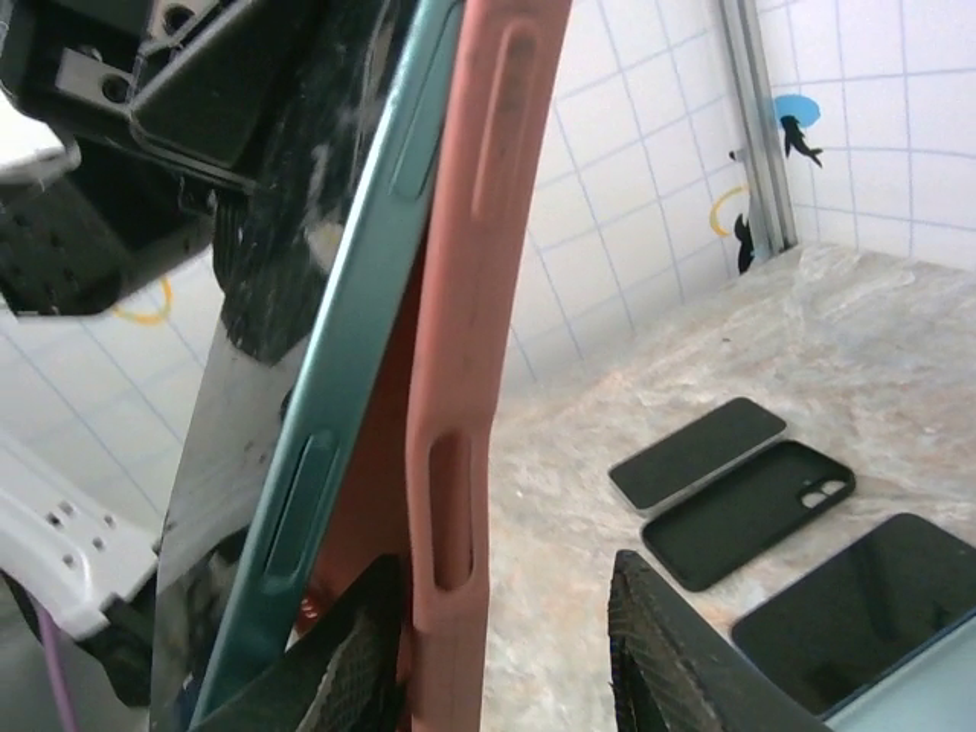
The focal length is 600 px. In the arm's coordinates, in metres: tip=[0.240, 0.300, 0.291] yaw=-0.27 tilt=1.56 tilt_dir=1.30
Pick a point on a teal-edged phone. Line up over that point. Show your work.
Teal-edged phone: at (351, 382)
Going straight down, the gripper lands: below the image
Error right in the image ≈ 0.002 m
Error up in the image ≈ -0.016 m (as if seen from straight overhead; perspective puts the point's pixel above the landing spot)
Image right, in the arm's axes = (cos(yaw), sin(yaw)) = (cos(-0.27), sin(-0.27)) = (0.964, -0.267)
Image up, in the arm's axes = (-sin(yaw), cos(yaw)) = (0.267, 0.964)
Move = error right * image right + error up * image up = 0.002 * (0.964, -0.267) + (-0.016) * (0.267, 0.964) = (-0.002, -0.016) m
Target = tip + move = (0.240, 0.300) + (-0.002, -0.016) = (0.238, 0.284) m
Length of the move = sqrt((-0.002)^2 + (-0.016)^2) = 0.016 m
Already lined up (within 0.02 m)? 0.016 < 0.02, so yes
